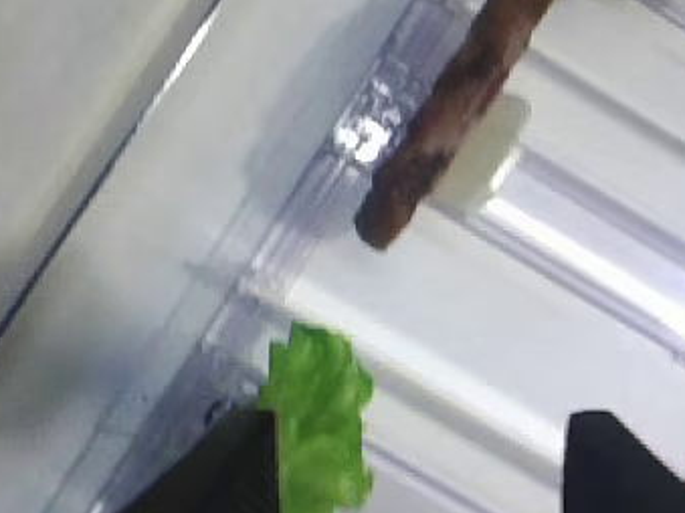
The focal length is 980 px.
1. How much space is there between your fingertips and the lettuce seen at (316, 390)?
143 millimetres
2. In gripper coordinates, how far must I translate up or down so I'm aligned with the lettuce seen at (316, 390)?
down: 61 millimetres
